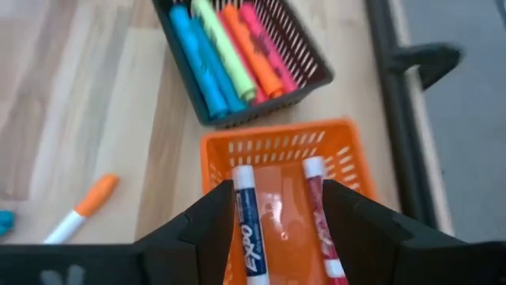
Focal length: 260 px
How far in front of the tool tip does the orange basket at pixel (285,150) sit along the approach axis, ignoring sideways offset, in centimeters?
10.2
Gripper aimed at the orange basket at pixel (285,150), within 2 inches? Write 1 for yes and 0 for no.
1
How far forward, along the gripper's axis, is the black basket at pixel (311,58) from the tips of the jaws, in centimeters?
13.4
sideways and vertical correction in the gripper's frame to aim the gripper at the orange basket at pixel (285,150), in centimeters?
1.6 to the right, then 2.5 down
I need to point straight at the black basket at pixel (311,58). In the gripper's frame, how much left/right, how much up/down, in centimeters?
3.9 to the right, then 4.6 up
